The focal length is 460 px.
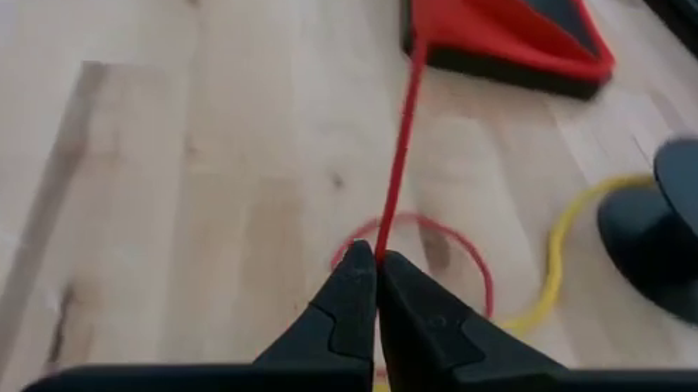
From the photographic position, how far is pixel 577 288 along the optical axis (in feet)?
0.57

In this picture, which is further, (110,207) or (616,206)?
(616,206)

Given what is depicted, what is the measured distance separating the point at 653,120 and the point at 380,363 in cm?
21.5

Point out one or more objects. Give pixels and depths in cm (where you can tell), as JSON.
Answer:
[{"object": "red cord", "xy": [408, 106]}, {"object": "yellow cord", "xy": [556, 265]}, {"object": "black reel", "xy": [691, 236], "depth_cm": 15.6}]

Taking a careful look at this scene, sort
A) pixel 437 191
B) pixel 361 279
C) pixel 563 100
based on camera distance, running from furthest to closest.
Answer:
pixel 563 100 > pixel 437 191 > pixel 361 279

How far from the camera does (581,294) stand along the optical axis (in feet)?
0.56

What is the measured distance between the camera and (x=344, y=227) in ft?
0.54

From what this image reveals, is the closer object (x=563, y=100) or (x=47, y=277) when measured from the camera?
(x=47, y=277)

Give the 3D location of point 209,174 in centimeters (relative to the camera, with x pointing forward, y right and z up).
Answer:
(16.5, -5.1, 0.8)

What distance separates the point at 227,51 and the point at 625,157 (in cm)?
19.8

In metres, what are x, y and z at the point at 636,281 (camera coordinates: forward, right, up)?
(0.178, 0.110, -0.033)

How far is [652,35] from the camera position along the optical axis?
313 mm

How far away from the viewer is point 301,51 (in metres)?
0.22

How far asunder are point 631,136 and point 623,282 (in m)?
0.10

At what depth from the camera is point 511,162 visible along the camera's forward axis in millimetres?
205

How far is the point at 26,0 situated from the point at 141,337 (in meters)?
0.17

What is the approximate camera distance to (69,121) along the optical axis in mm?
165

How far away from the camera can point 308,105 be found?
0.20 m
